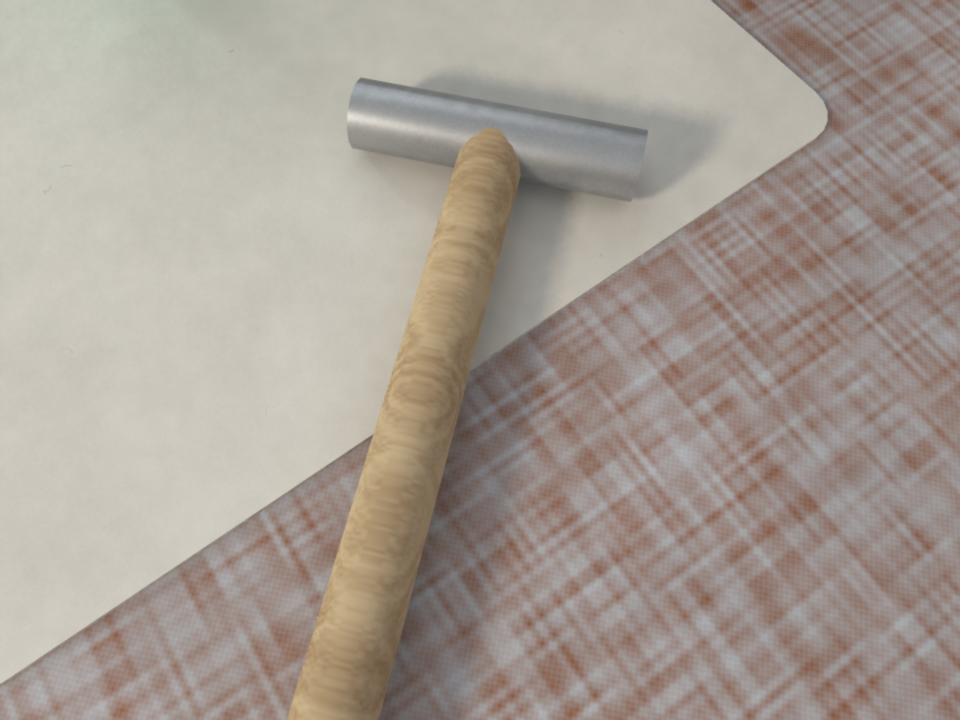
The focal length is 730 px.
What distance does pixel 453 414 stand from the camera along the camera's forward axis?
9.18 inches

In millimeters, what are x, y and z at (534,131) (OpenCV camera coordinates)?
(20, -83, 265)

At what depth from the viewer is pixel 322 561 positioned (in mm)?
235

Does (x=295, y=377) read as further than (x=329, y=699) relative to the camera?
Yes

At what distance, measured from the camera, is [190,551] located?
0.770ft

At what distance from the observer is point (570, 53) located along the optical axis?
313 mm

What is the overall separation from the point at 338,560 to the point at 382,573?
1.5cm

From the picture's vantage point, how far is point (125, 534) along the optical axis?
237 mm

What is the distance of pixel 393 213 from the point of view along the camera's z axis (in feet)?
0.927

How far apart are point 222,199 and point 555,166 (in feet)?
0.426

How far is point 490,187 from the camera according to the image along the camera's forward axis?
25.8cm

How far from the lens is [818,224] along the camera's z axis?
0.282m

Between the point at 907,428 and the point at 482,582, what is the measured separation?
0.508 ft

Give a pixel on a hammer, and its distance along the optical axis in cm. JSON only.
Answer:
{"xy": [435, 354], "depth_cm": 23.3}

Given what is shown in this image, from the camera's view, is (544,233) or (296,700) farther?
(544,233)

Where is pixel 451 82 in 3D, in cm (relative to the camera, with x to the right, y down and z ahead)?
(-1.2, -11.7, 30.7)

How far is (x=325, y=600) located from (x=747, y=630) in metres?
0.129

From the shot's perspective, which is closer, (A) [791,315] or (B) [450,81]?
(A) [791,315]
